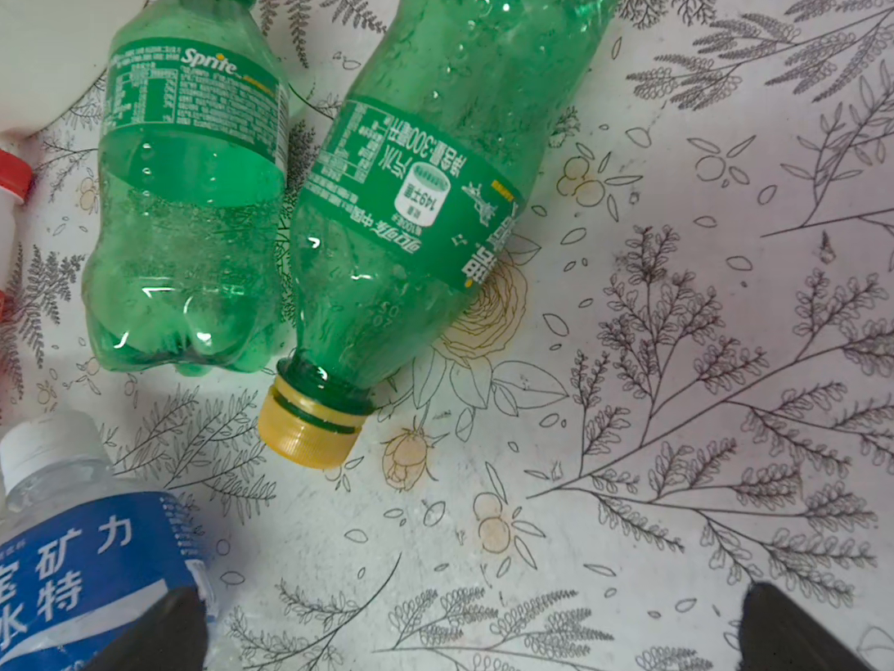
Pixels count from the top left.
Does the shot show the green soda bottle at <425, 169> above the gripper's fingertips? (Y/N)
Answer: Y.
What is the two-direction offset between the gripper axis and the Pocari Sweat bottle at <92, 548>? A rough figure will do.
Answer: The alignment correction needed for the Pocari Sweat bottle at <92, 548> in the gripper frame is 11 centimeters left and 5 centimeters down.
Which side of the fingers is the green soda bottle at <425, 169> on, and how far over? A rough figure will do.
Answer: Lining my fingers up with the green soda bottle at <425, 169> takes a sideways move of 1 centimeter to the left.
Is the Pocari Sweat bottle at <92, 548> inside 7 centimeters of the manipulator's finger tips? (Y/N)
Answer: N
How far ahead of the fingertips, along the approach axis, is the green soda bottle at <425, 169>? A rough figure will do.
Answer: Depth-wise, along the approach, the green soda bottle at <425, 169> lies in front of the fingers by 8 centimeters.
